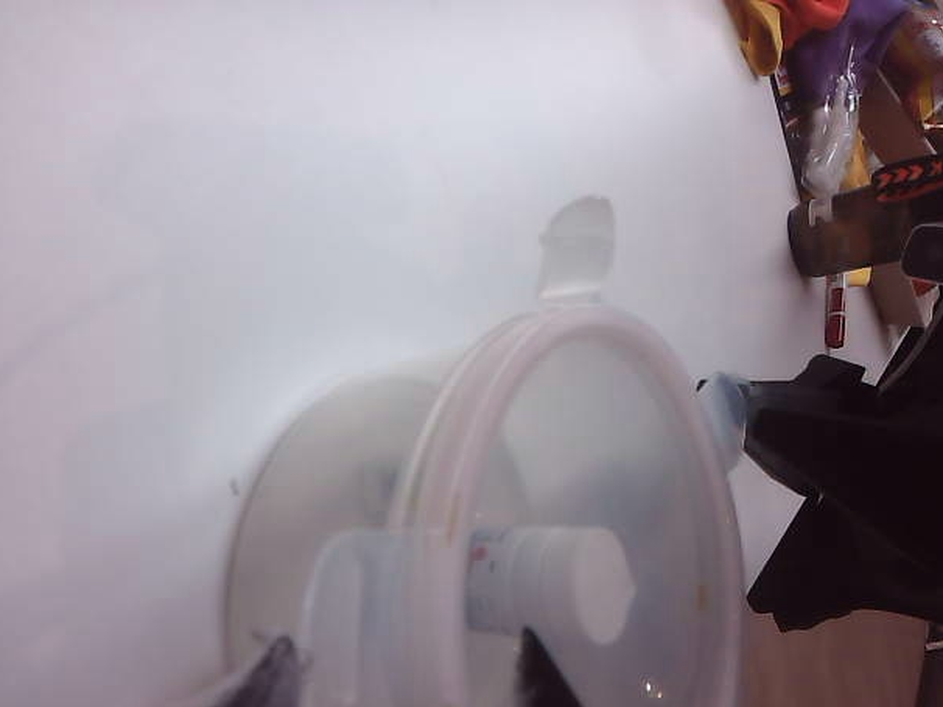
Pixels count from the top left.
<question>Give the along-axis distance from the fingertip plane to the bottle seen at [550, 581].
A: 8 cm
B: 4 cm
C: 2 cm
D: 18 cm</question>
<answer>A</answer>
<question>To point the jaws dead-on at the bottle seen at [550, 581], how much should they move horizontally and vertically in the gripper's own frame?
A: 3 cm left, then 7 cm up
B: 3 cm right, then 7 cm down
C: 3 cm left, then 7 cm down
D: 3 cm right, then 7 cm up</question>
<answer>B</answer>
